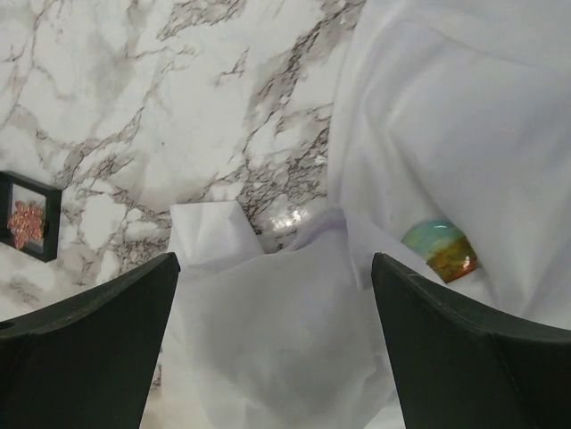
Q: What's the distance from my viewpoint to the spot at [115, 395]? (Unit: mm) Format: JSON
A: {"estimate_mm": 98}
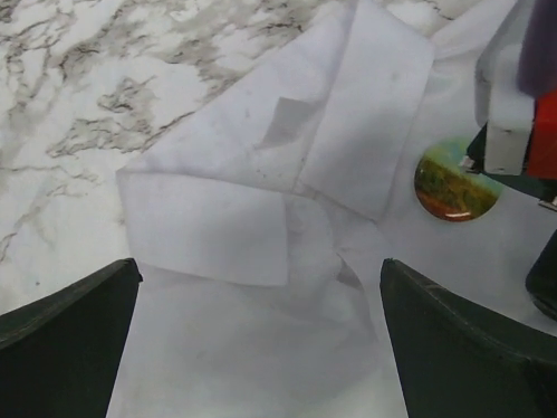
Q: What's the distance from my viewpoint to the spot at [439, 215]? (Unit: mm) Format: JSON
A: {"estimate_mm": 232}
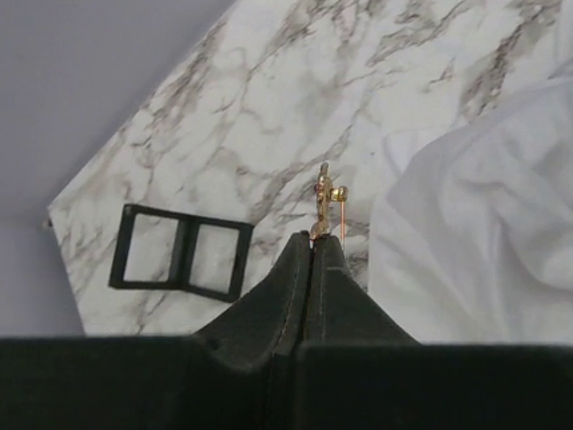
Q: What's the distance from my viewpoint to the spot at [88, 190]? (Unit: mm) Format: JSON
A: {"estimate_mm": 607}
